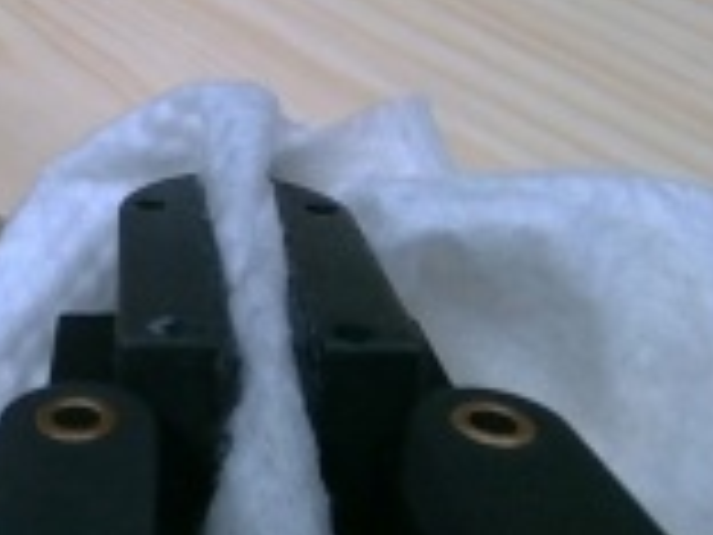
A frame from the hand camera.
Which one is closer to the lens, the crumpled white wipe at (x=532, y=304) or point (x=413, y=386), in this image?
point (x=413, y=386)
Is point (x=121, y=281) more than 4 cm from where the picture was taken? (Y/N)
Y
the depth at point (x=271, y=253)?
9.1 cm
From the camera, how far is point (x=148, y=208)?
9.0 cm
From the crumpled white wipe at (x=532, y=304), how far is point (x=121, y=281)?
4.6 cm
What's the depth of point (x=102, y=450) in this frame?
6.6 cm
